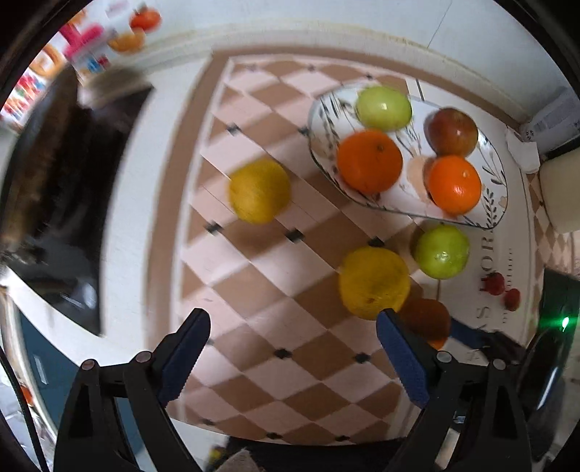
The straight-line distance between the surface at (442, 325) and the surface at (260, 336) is 17.4 cm.
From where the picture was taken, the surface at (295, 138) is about 22.6 cm away.
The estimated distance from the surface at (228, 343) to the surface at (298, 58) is 38.7 cm.
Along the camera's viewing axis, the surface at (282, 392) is 20.2 cm out.
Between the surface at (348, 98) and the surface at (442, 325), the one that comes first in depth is the surface at (442, 325).
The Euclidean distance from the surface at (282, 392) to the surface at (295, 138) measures 27.7 cm.
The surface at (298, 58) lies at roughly 23.9 cm from the camera.
